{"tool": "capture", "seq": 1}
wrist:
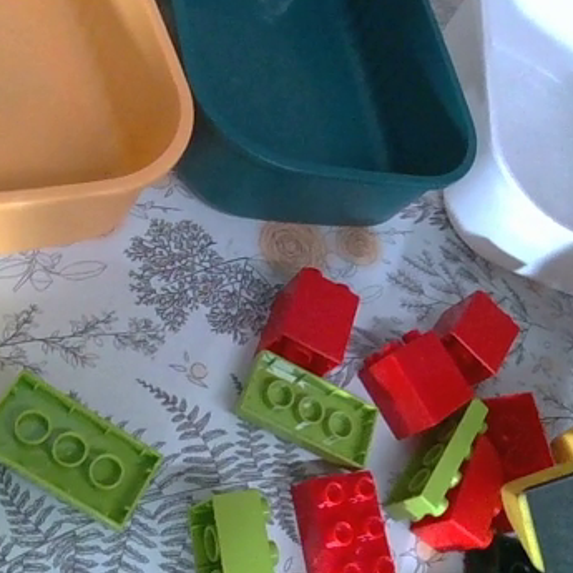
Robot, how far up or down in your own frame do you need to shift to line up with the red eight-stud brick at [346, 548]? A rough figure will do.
down by 5 in

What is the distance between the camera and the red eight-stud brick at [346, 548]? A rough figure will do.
approximately 10 in

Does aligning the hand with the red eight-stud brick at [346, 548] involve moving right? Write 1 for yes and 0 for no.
1

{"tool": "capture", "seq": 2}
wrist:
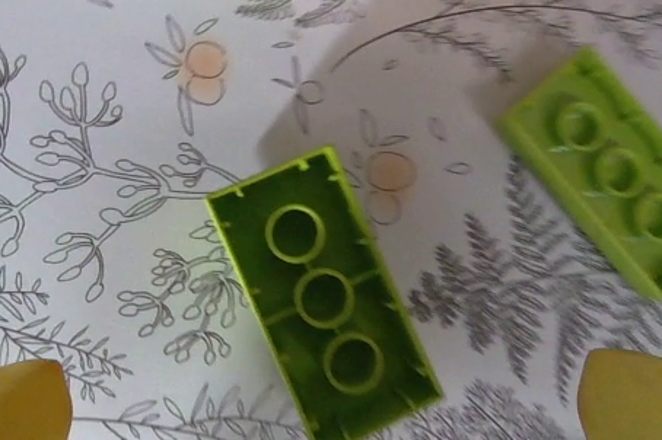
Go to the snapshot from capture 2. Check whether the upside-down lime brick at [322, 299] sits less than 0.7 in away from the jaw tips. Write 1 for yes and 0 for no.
0

